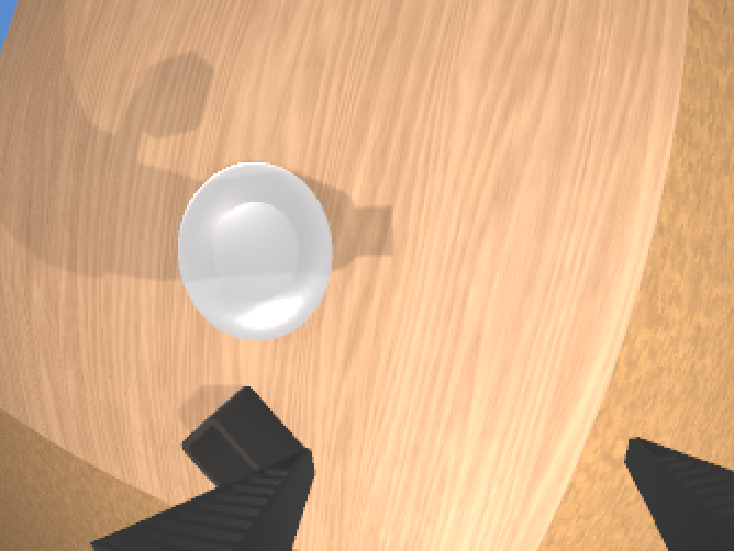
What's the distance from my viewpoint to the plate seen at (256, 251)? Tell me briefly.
That's 40.8 centimeters.
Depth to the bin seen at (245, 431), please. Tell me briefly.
Maybe 38.0 centimeters.
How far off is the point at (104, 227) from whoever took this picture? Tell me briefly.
45.5 centimeters or so.
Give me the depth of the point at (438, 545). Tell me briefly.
The point at (438, 545) sits about 42.2 centimeters away.
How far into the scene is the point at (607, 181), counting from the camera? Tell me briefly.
It's about 33.1 centimeters away.
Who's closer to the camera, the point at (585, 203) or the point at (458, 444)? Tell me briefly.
The point at (585, 203), I think.
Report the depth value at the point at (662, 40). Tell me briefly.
Maybe 29.5 centimeters.
